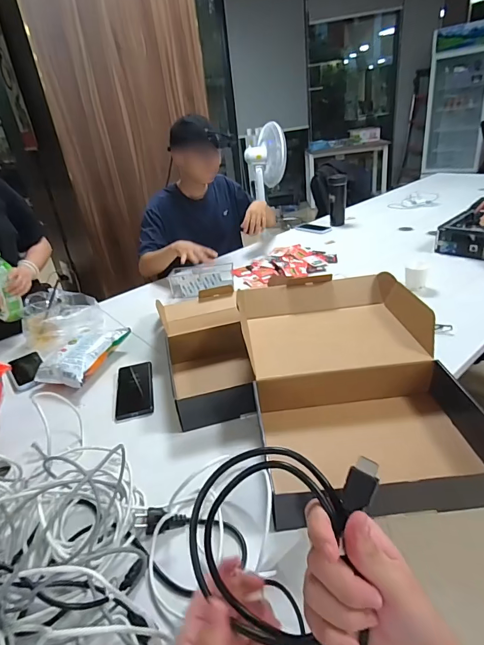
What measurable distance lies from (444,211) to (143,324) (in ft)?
4.888

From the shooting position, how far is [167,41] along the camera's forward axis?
1881 mm

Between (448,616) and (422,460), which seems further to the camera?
(448,616)

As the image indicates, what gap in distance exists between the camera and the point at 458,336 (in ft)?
3.128

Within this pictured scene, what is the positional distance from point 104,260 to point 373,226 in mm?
1369

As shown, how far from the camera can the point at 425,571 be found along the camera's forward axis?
3.533 ft

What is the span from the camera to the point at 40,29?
152.9 centimetres

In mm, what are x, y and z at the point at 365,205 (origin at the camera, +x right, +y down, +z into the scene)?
(650, -618, 1993)

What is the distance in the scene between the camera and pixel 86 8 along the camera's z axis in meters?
1.625

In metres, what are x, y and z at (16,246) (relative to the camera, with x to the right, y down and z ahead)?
(-0.682, -0.230, 1.127)

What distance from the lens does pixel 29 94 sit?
1.773 meters

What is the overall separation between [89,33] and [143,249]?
3.559 feet

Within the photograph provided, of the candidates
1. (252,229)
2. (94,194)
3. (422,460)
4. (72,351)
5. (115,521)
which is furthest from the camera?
(94,194)

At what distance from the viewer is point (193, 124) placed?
1.382m

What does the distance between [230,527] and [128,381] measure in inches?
16.78

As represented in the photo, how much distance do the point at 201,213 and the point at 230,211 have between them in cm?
14.0

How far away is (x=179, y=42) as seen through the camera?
1.916m

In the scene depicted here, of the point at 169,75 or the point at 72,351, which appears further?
the point at 169,75

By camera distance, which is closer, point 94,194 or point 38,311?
point 38,311

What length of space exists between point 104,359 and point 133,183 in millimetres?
1393

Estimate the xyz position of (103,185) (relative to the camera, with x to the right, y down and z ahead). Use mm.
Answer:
(-711, -705, 1916)

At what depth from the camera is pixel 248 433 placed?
683 millimetres

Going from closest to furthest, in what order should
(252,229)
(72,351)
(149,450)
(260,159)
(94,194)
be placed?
1. (149,450)
2. (72,351)
3. (252,229)
4. (94,194)
5. (260,159)
